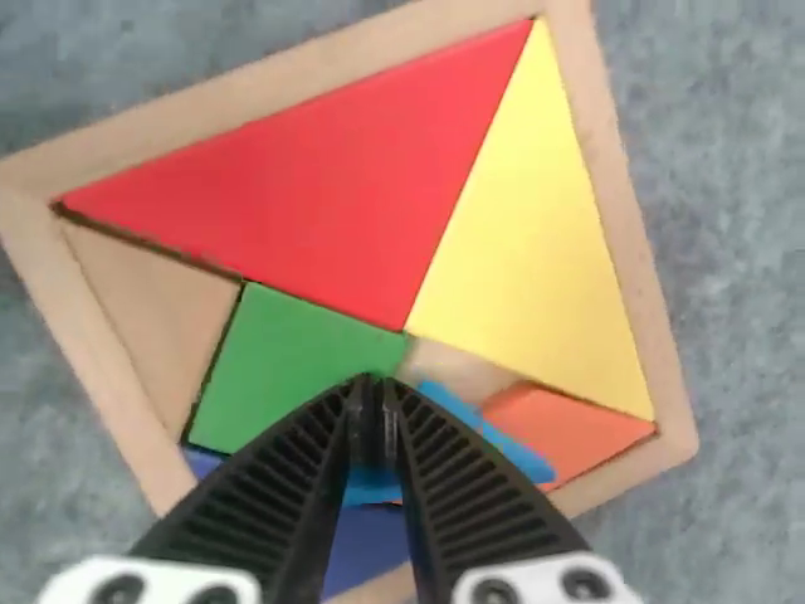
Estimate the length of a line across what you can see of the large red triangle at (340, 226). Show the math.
Physical size ~ 4.7 cm
Edges: (295, 107), (378, 323)
Apparent size = sqrt((378 - 295)**2 + (323 - 107)**2) = 231 px
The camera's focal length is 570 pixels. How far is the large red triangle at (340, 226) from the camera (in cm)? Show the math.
Depth = focal length * physical size / apparent size = 570 * 4.7 / 231 = 11.6 cm
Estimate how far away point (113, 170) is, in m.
0.11
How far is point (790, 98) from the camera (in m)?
0.14
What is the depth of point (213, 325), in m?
0.12
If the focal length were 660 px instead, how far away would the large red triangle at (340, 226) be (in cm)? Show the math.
Depth = focal length * physical size / apparent size = 660 * 4.7 / 231 = 13.4 cm
